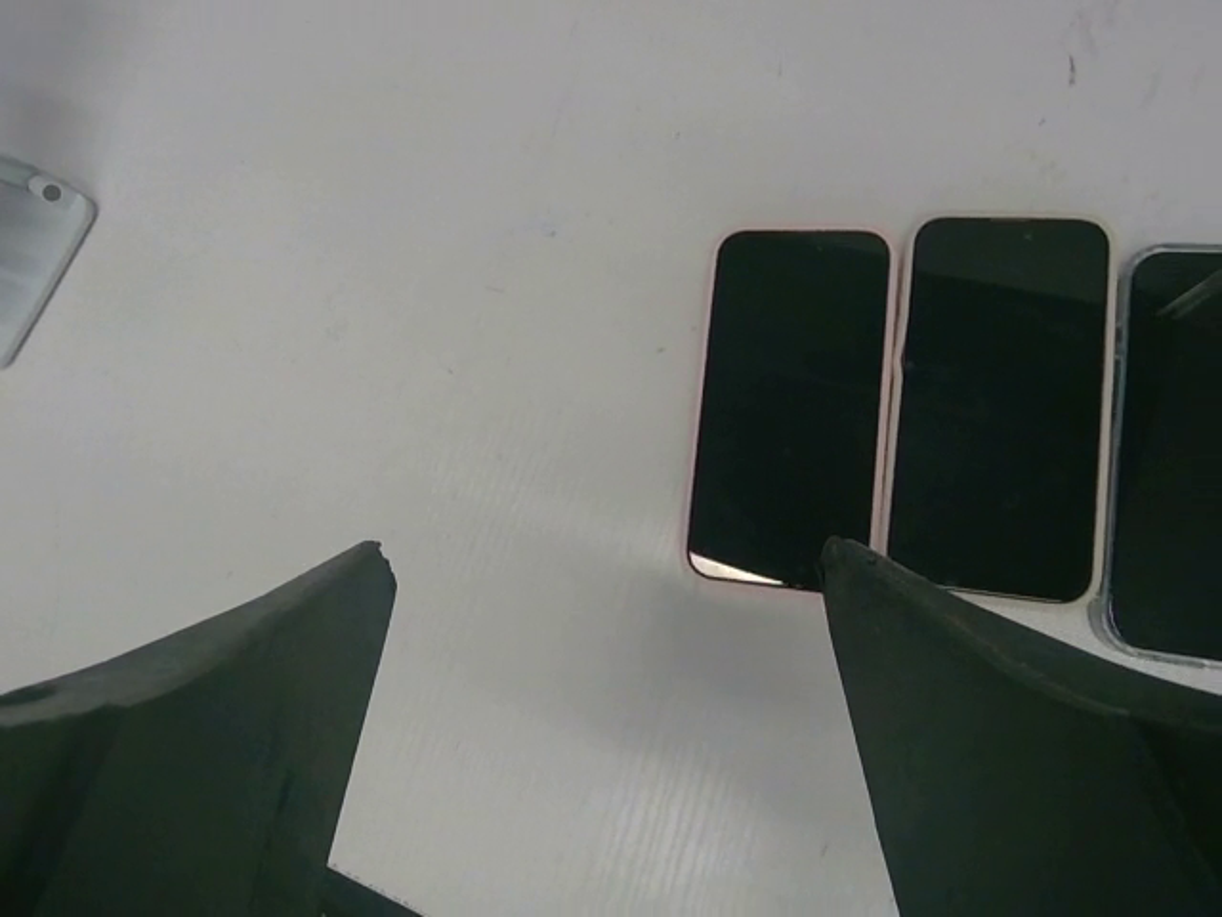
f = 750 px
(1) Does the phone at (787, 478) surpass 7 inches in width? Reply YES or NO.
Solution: NO
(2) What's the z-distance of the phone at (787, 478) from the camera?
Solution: 29.7 centimeters
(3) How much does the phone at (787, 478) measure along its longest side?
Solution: 14.6 centimeters
